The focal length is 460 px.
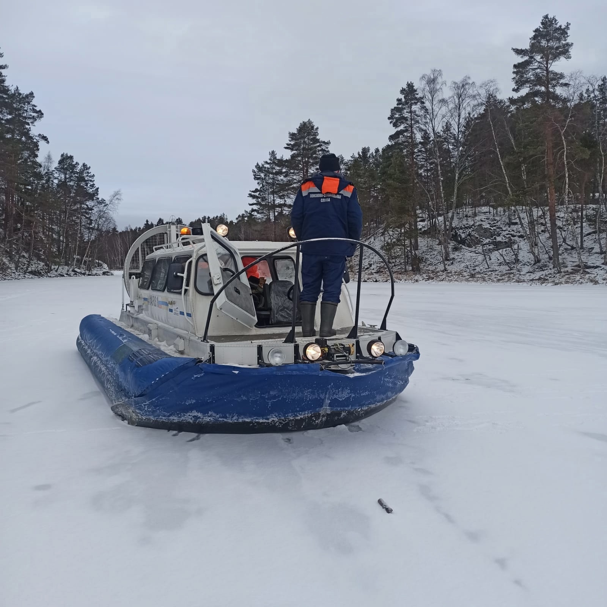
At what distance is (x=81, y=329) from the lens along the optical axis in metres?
6.89

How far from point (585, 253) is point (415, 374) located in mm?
26827

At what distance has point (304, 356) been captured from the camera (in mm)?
3539

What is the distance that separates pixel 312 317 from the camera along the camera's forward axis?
4066 millimetres

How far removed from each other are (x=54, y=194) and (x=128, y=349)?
47718 mm

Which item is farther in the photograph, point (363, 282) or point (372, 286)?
point (363, 282)

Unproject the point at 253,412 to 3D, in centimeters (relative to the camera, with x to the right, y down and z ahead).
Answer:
(-36, 78, 330)

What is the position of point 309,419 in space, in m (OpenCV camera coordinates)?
(0.04, 0.87, 3.44)

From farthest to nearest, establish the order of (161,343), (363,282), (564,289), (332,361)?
(363,282)
(564,289)
(161,343)
(332,361)

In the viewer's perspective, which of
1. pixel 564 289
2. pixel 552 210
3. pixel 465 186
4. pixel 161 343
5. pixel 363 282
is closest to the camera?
pixel 161 343

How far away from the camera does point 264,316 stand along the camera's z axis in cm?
496

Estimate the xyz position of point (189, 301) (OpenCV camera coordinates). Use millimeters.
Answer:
(-1115, -17, 4465)

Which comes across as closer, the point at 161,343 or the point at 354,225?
the point at 354,225

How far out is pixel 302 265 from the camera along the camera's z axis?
3.99 m

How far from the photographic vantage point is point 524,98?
2620cm

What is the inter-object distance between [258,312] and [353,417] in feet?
5.85

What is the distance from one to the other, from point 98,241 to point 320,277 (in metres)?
69.0

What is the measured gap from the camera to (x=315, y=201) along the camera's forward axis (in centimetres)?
396

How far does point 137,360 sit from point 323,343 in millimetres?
1650

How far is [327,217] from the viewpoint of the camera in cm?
394

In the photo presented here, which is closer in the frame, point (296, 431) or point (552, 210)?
point (296, 431)

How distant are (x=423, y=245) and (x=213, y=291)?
34690 millimetres

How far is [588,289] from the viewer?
60.6 feet
